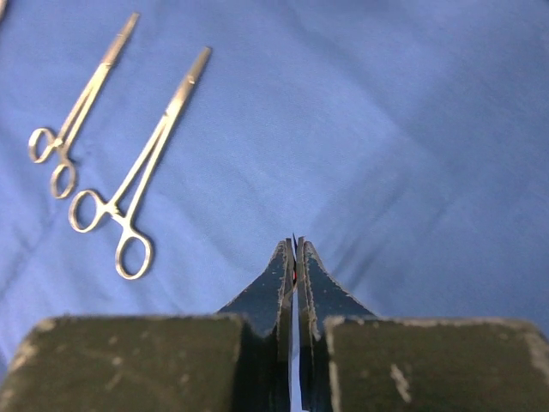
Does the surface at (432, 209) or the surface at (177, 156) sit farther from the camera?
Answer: surface at (177, 156)
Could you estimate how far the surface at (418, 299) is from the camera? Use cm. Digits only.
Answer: 15.7
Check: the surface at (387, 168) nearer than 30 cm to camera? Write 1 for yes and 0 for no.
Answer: 1
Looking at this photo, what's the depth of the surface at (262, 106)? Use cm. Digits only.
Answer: 19.1
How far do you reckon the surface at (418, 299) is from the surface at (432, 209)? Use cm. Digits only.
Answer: 3.9
